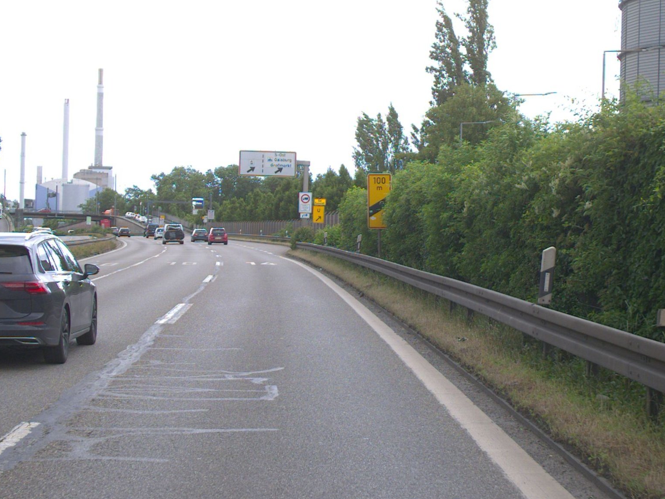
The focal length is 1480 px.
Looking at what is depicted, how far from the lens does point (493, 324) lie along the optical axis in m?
18.4

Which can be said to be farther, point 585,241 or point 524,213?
point 524,213

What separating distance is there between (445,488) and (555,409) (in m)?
2.79

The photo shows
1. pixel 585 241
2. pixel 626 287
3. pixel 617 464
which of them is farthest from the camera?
pixel 585 241

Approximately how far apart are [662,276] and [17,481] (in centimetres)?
628

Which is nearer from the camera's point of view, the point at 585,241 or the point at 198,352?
the point at 585,241

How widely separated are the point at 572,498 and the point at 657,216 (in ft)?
16.3

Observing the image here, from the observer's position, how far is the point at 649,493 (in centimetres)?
785

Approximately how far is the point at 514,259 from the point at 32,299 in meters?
7.60

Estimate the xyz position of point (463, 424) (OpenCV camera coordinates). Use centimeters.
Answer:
(103, 136, 1169)

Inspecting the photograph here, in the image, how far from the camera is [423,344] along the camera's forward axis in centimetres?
2007

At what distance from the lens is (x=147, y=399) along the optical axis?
13163 millimetres

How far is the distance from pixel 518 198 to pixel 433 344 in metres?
2.36

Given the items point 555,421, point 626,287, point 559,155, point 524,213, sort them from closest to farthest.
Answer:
point 555,421, point 626,287, point 559,155, point 524,213

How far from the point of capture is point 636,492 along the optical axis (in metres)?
7.95

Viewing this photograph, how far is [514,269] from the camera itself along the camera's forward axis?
20125mm

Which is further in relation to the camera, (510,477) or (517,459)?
(517,459)

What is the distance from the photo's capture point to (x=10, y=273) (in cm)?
1482

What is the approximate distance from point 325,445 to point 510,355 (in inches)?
217

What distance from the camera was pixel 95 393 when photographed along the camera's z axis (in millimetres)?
13582

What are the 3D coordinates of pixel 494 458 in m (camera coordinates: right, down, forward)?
(1.08, 1.39, 9.92)

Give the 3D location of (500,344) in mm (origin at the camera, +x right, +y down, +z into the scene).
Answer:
(1883, 1055, 16636)

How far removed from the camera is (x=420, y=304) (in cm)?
2587
